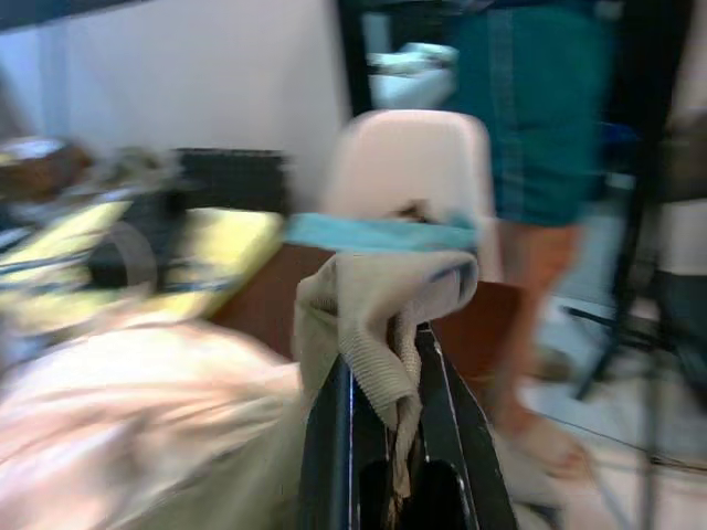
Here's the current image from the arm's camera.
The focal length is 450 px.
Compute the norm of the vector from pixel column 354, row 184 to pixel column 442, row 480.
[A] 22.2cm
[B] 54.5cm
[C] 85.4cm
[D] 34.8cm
[C] 85.4cm

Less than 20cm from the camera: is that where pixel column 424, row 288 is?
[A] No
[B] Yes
[B] Yes

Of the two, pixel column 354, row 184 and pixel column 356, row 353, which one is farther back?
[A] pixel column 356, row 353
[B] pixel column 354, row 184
[B] pixel column 354, row 184

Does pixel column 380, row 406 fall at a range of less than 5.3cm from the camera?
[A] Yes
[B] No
[B] No

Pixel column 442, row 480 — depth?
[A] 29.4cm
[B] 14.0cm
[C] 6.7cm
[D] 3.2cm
[C] 6.7cm

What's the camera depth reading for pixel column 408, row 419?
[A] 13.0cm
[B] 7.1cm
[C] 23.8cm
[B] 7.1cm

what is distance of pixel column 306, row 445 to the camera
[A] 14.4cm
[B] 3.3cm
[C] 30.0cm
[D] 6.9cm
[D] 6.9cm

